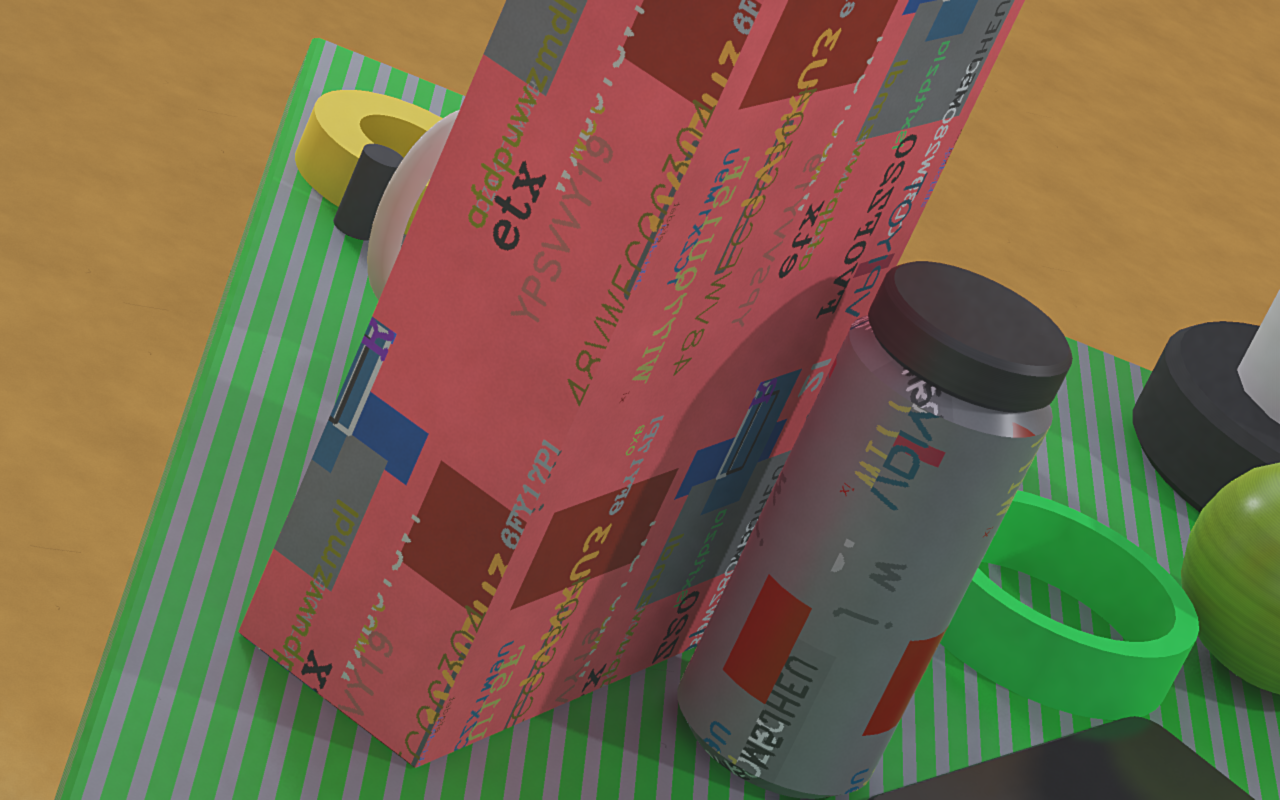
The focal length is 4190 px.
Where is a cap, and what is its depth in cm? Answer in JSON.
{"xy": [366, 190], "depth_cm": 136.3}
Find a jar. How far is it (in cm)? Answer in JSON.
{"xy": [874, 530], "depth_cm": 112.4}
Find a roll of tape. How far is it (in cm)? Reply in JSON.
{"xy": [1059, 649], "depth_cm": 127.0}
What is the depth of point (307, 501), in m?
1.105
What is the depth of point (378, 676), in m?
1.103
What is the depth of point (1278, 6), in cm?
430.9
